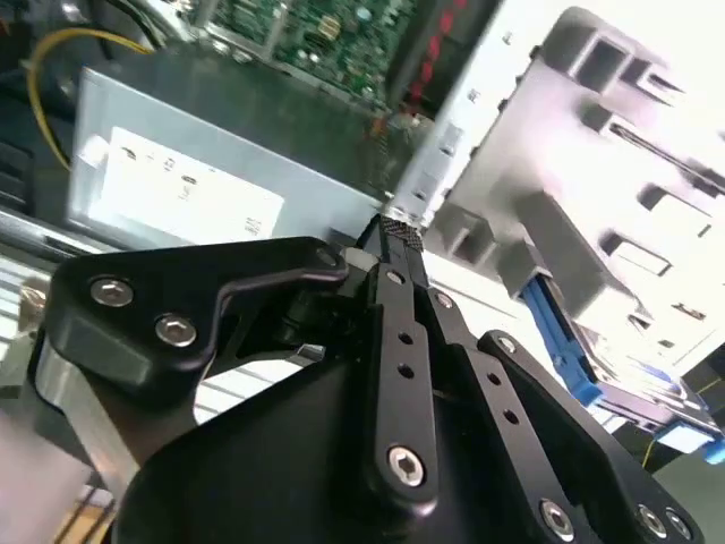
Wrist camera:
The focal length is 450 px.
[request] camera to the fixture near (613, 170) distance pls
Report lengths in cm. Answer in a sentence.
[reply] Seen from the camera, the fixture near (613, 170) lies at a depth of 34.9 centimeters.
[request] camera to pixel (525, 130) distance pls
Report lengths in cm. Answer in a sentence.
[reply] Seen from the camera, pixel (525, 130) lies at a depth of 33.8 centimeters.
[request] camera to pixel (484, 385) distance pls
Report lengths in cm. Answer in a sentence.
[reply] Seen from the camera, pixel (484, 385) lies at a depth of 8.9 centimeters.
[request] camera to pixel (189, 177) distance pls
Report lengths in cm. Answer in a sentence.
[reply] Seen from the camera, pixel (189, 177) lies at a depth of 20.7 centimeters.
